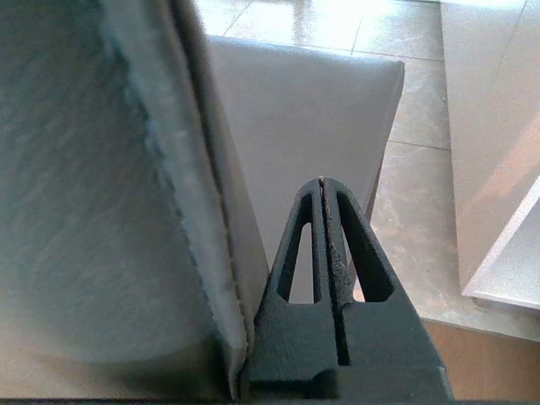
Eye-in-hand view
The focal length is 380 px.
- estimated depth of point 484,369 (inches): 28.1
- lens-to-point 444,153 distance (inches): 45.0
- point 512,315 or point 451,208 nearer camera: point 512,315
- viewer distance to point 467,276 (inches): 31.8
- point 438,228 range from camera (inches): 37.7
- depth at point 459,241 (inches): 35.6
- range point 438,228 to point 451,208 (inches): 3.3
